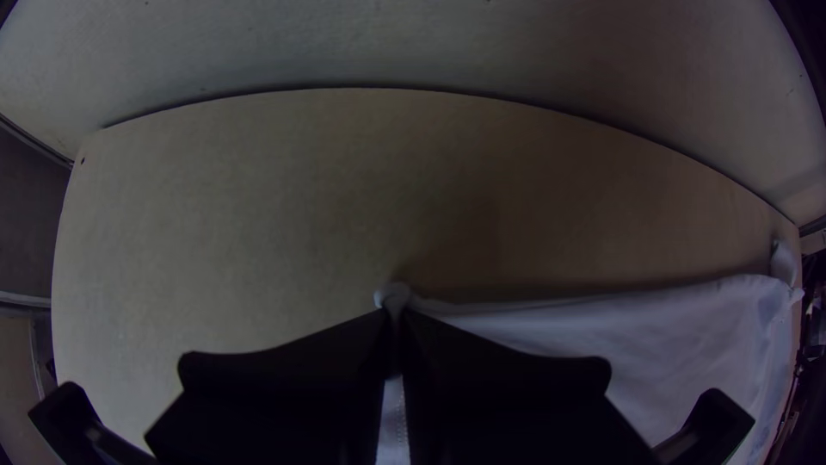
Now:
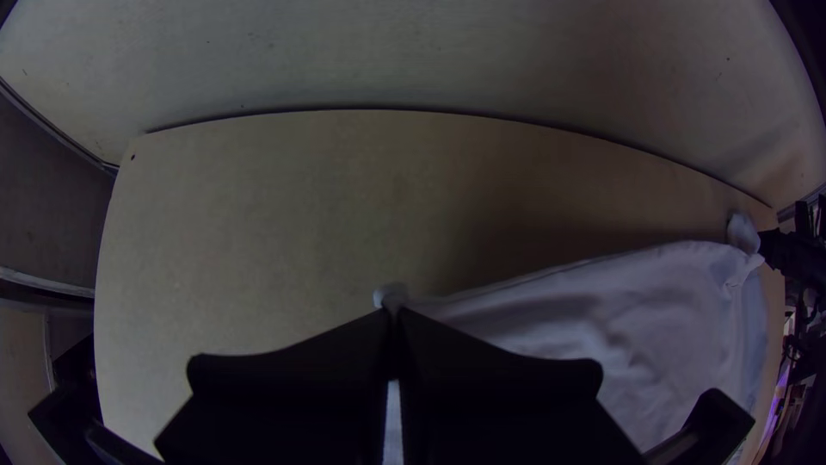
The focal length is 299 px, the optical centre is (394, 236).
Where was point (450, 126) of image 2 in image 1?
[499, 116]
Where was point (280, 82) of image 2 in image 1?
[250, 50]
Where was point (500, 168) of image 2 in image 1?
[569, 184]
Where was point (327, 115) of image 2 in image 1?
[315, 96]
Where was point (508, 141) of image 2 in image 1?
[576, 144]
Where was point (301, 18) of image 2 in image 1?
out of view
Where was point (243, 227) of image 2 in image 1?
[193, 266]
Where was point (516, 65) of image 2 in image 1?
[595, 38]
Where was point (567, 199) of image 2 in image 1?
[644, 229]
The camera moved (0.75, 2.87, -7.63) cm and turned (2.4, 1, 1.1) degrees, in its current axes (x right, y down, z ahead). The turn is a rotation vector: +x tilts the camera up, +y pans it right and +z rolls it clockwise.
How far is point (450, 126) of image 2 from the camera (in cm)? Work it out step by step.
In image 1: (499, 116)
Lens distortion: too large to triangulate
Depth ≈ 22.2 cm
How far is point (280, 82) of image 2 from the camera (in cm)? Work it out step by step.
In image 1: (250, 50)
Lens distortion: too large to triangulate
Depth ≈ 21.1 cm
